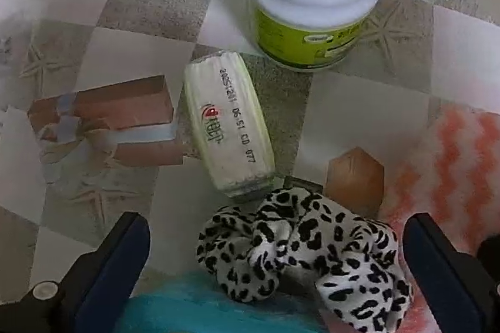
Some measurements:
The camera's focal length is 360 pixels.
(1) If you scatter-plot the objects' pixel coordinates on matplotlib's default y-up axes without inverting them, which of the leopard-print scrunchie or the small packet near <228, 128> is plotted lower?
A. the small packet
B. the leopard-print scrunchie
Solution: A. the small packet
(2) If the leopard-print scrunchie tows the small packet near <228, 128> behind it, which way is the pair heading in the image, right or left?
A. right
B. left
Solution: A. right
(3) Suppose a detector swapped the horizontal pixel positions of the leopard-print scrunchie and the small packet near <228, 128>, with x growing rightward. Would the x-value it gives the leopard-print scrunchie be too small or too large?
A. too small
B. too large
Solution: A. too small
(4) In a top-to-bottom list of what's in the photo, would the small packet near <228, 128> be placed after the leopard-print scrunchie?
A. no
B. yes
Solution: A. no
